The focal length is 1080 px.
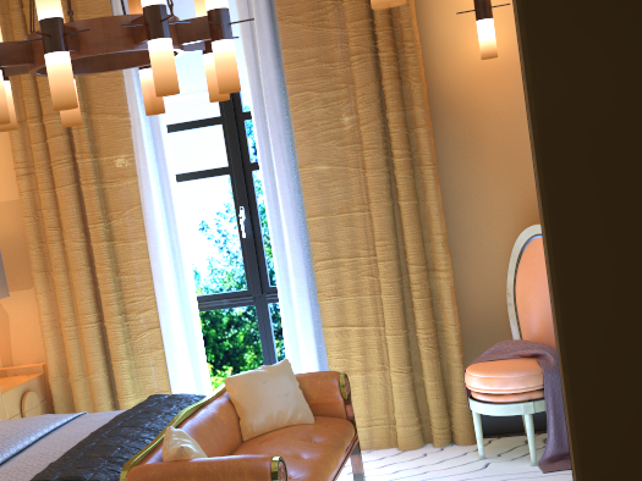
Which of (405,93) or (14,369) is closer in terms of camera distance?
(405,93)

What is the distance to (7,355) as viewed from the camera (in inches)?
259

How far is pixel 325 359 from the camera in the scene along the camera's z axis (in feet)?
20.1

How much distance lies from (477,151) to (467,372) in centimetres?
123

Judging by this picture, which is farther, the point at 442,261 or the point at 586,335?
the point at 442,261

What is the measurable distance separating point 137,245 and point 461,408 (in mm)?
2039

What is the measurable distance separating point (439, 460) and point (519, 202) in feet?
4.78

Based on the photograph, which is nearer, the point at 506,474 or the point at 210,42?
the point at 210,42

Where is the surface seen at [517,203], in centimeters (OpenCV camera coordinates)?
(106, -20, 592)

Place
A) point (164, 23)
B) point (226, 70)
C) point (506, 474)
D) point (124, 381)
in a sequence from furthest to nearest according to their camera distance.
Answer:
point (124, 381) → point (506, 474) → point (226, 70) → point (164, 23)

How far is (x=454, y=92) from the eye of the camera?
233 inches

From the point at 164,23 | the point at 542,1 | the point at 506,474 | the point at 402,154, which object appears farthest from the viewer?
the point at 402,154

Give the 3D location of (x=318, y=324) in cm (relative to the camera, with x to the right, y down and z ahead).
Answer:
(-1, 47, 612)

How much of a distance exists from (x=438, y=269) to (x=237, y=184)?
4.45ft

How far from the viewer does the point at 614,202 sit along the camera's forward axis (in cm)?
116

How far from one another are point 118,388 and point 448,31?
274cm

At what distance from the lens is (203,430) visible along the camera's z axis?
4.70m

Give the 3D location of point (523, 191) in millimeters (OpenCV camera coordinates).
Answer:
(1091, -265, 5906)

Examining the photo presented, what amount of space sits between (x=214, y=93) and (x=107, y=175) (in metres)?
1.83

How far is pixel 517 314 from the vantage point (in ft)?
19.1

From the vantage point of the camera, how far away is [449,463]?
18.3ft

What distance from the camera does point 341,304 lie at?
6015 millimetres

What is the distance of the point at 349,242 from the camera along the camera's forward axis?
5.97 m
